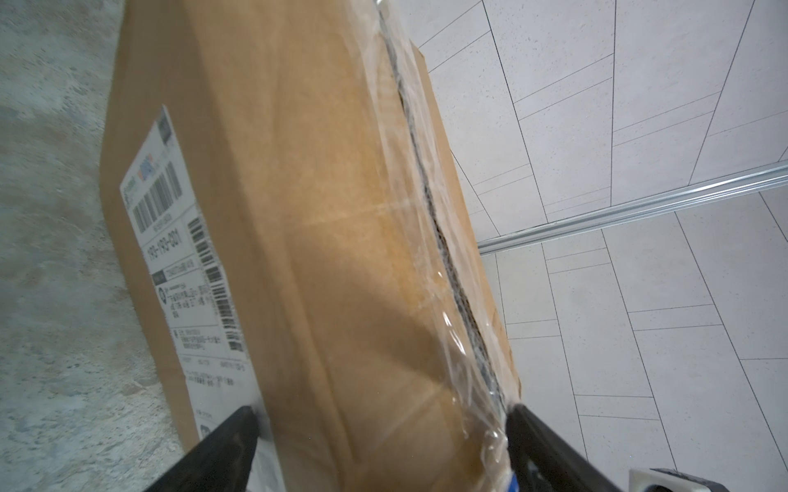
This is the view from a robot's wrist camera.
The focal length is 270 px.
Was the camera aimed too far right to have the white label at [168, 222] centred?
a) no
b) yes
Answer: b
Swiping the white label at [168, 222] toward the gripper: right or left, from the camera's view?
a) right
b) left
Answer: a
